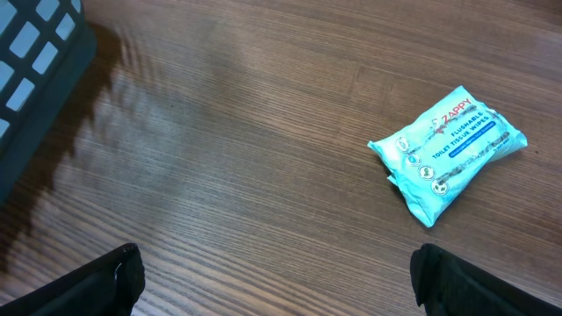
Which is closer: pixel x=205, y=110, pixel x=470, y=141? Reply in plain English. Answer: Pixel x=470, y=141, it seems.
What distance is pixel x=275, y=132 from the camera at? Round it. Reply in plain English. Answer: Estimated at 28 cm.
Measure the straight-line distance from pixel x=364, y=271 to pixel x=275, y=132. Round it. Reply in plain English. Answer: Somewhere around 15 cm.
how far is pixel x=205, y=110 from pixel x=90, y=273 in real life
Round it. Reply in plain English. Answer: Around 23 cm.
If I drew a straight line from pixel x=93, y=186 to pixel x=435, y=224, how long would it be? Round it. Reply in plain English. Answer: roughly 31 cm
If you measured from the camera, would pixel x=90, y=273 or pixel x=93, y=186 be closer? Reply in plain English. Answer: Going with pixel x=90, y=273.
